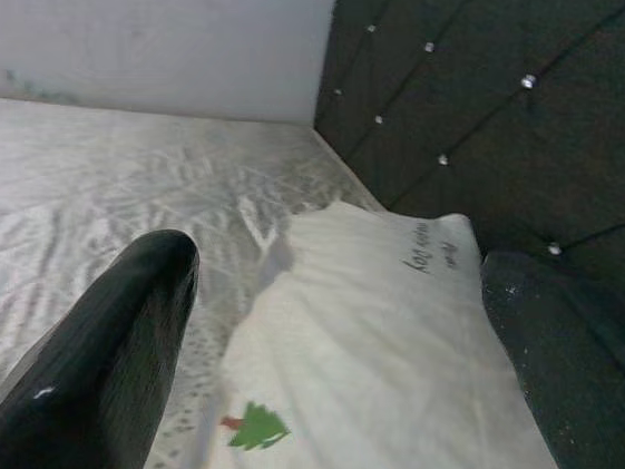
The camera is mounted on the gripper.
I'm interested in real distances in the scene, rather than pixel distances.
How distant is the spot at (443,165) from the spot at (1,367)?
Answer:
0.733 m
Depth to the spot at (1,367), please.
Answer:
0.502 m
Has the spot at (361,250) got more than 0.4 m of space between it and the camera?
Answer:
Yes
